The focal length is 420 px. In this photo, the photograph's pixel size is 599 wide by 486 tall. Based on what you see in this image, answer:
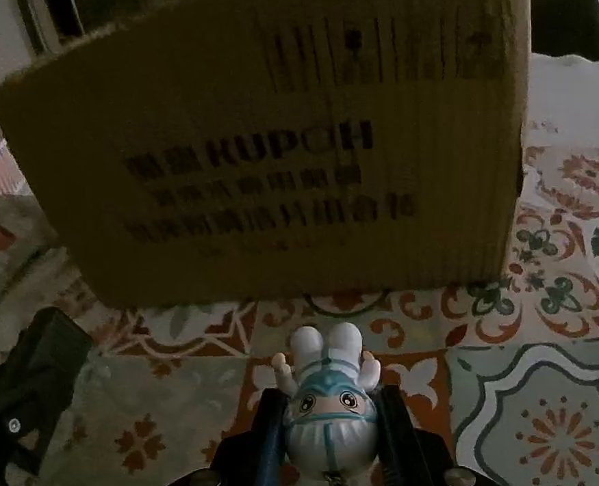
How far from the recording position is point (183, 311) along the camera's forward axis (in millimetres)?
228

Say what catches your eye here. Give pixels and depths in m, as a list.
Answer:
- small white-and-blue figurine [328, 415]: 0.096 m

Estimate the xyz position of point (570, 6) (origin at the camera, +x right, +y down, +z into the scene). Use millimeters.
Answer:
(470, -448, 557)

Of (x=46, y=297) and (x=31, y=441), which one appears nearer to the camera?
(x=31, y=441)

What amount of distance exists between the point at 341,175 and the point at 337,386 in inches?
3.46

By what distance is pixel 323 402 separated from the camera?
0.099 metres

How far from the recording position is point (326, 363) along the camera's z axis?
113mm

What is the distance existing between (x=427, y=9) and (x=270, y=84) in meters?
0.059

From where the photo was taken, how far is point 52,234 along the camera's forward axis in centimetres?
33.8

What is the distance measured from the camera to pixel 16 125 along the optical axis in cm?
15.8

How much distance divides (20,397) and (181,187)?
107 millimetres

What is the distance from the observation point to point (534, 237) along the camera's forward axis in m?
0.217

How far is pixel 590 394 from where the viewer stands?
138mm

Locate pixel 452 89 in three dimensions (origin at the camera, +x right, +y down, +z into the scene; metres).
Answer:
(0.052, -0.055, 0.135)

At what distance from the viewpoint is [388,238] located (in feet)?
0.598

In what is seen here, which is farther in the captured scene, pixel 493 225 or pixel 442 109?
pixel 493 225

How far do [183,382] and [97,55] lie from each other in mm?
151

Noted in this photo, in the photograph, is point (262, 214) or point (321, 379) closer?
point (321, 379)
